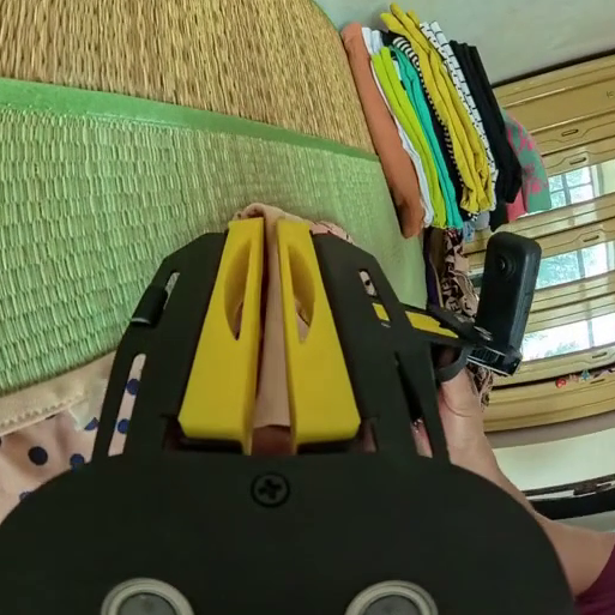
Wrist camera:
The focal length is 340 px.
- i need the depth for pixel x=73, y=383
Use cm.
- 15.4 cm
- i need the depth for pixel x=103, y=305
Use cm.
- 17.6 cm
- i need the depth for pixel x=568, y=270
Use cm.
- 218.7 cm
- i need the depth for pixel x=420, y=110
Use cm.
- 72.8 cm
- i need the depth for pixel x=132, y=281
Use cm.
- 19.5 cm
